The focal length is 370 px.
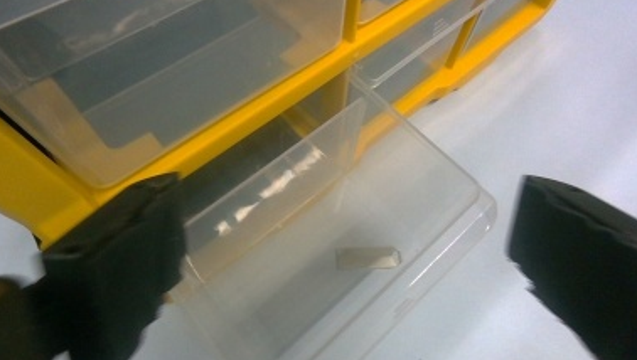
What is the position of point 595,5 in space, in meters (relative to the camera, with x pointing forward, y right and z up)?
(0.361, 0.273, 0.172)

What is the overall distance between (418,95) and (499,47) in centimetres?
9.4

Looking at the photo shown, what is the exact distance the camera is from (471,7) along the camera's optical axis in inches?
8.30

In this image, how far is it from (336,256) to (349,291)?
0.024 meters

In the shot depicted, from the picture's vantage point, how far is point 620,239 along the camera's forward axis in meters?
0.063

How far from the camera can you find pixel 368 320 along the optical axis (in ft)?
0.415

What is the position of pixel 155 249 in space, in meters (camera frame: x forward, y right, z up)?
(0.075, -0.034, -0.015)

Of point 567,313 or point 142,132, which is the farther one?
point 142,132

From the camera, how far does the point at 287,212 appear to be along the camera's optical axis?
21.5 centimetres

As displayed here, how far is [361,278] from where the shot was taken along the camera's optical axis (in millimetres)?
232

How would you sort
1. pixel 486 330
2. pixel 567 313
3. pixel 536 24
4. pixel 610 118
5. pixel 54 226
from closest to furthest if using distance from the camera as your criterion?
pixel 567 313 < pixel 54 226 < pixel 486 330 < pixel 610 118 < pixel 536 24

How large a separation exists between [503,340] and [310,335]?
0.114m

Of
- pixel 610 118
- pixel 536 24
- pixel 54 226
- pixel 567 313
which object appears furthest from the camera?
pixel 536 24

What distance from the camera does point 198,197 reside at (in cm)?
24.3

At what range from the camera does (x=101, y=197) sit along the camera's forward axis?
0.391 ft

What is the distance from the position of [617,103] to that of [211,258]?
342mm

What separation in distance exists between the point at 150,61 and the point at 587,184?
0.979ft

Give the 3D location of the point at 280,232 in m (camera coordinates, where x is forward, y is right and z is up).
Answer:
(0.242, -0.025, -0.035)

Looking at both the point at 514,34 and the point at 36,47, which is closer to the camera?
the point at 36,47

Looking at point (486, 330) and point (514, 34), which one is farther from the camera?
point (514, 34)

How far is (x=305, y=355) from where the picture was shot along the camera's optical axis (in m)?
0.210

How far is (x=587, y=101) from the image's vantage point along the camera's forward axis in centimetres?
30.5

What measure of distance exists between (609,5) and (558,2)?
0.049 meters
